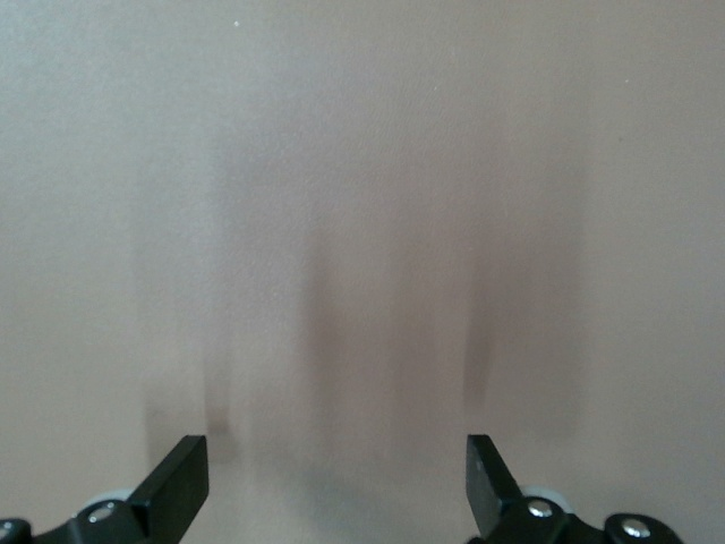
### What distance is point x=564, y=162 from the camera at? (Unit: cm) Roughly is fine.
15

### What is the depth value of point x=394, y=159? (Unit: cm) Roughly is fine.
14

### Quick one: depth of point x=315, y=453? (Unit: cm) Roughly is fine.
16

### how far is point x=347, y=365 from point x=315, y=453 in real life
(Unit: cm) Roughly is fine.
3

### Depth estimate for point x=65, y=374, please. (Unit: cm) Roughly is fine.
15

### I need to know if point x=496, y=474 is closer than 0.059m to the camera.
No.

